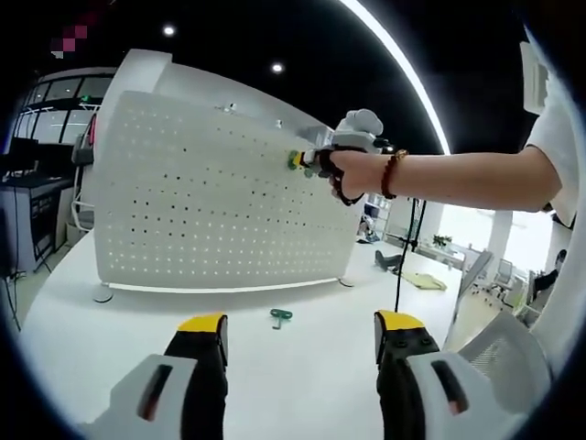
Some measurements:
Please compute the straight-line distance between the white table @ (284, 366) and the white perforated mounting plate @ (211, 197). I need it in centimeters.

31.5cm.

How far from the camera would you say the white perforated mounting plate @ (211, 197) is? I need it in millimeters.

335mm.

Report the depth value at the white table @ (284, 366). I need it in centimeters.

23.4cm.

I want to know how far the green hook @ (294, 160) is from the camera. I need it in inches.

15.0in.

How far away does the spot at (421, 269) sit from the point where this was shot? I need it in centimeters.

104.7cm.

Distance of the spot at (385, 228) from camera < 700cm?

Yes.

